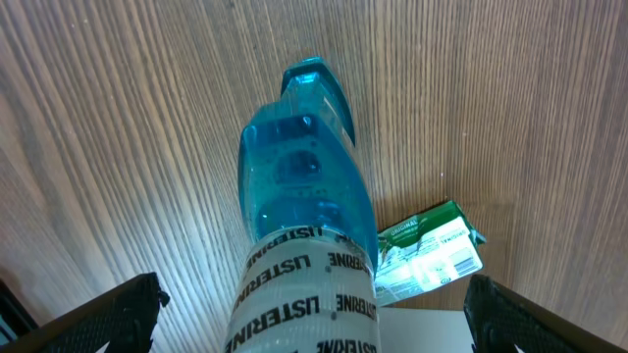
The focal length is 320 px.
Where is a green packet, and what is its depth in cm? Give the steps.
Location: (428, 245)
Opposite edges: (409, 218), (437, 287)
Size in the image = √((437 - 409)² + (287 - 218)²) = 74 px
Physical size ≈ 5.4 cm
Distance from the camera = focal length × physical size / size in the image = 320 × 5.4 / 74 = 23.4 cm
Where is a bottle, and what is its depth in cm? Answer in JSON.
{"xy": [304, 307], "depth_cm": 5.7}
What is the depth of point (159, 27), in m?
0.190
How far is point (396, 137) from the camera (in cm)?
21.4
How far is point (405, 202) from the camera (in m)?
0.237
